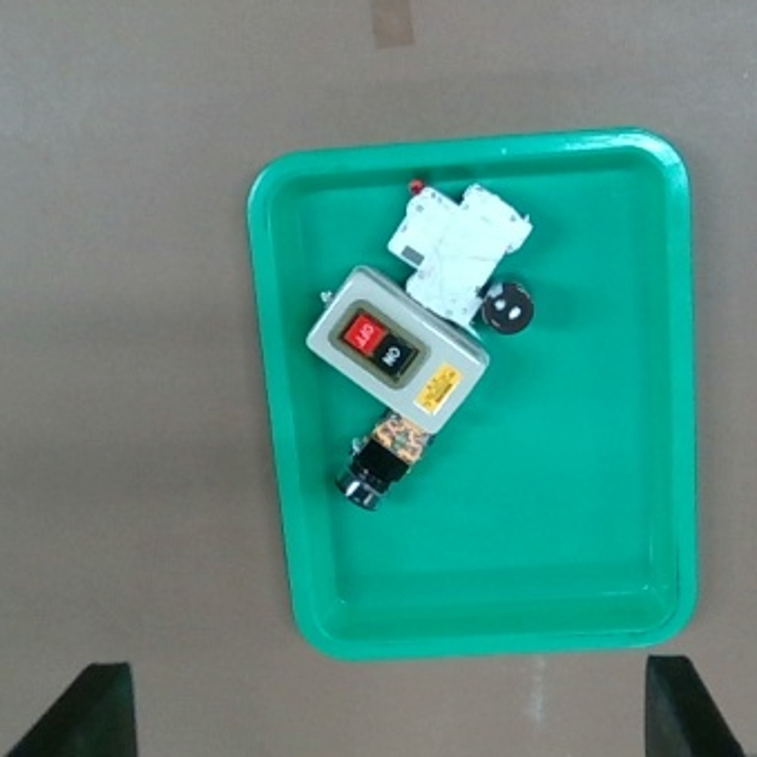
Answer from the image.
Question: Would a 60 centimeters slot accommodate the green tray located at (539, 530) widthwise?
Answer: Yes

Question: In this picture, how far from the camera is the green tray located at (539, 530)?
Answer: Roughly 58.0 centimeters

